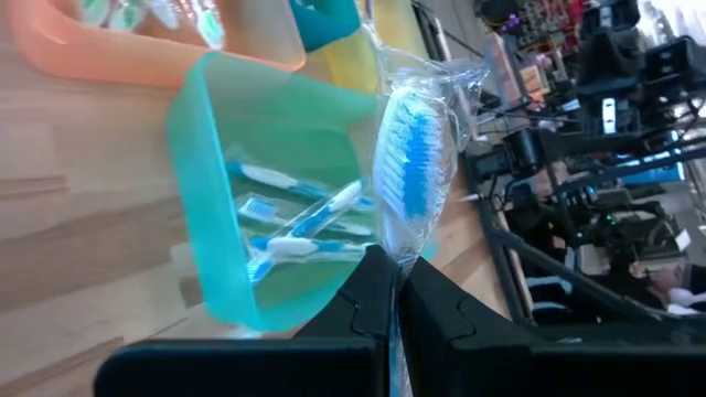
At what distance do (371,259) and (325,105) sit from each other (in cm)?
33.4

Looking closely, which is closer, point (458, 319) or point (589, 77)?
point (458, 319)

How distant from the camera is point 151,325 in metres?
0.227

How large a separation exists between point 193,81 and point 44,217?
0.116 meters

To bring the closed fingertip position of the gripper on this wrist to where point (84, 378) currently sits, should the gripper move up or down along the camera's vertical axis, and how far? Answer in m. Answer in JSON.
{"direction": "down", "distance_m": 0.079}

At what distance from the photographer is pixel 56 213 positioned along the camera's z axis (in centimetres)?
20.1

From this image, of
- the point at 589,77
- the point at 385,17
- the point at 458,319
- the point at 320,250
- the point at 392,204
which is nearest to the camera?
the point at 458,319

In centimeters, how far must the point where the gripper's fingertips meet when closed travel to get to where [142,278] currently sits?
19.3

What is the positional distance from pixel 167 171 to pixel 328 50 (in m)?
0.269

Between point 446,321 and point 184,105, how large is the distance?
0.242m

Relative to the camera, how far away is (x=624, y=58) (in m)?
0.426

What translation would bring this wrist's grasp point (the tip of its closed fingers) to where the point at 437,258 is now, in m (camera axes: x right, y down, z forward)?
(0.124, 0.075, 0.475)

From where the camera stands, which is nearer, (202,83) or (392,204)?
(392,204)

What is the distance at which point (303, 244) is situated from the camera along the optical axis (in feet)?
1.073

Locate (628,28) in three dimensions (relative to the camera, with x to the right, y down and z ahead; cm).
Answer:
(33.8, -21.4, 43.6)

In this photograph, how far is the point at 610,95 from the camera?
44.1cm

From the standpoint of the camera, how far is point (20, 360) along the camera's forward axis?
0.177 m

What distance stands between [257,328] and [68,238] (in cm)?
12.0

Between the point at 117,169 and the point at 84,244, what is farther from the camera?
the point at 117,169

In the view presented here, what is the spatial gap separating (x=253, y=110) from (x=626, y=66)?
0.440 m

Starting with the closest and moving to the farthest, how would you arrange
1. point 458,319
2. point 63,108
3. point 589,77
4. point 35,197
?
1. point 458,319
2. point 35,197
3. point 63,108
4. point 589,77

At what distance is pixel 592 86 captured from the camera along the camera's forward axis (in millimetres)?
437

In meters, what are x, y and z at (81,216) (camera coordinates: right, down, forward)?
(-0.163, 0.009, 0.210)

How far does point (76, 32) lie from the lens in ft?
0.645

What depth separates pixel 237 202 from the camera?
295 mm

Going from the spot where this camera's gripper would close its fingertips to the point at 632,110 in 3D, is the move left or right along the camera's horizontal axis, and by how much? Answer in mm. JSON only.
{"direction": "right", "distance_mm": 345}

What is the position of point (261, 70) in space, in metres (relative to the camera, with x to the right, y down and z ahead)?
(-0.077, -0.108, 0.293)
